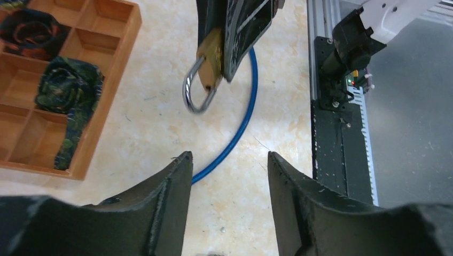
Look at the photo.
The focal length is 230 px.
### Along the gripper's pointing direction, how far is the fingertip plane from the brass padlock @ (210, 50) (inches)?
2.2 in

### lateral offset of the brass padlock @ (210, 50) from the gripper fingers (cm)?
Left: 1.3 cm

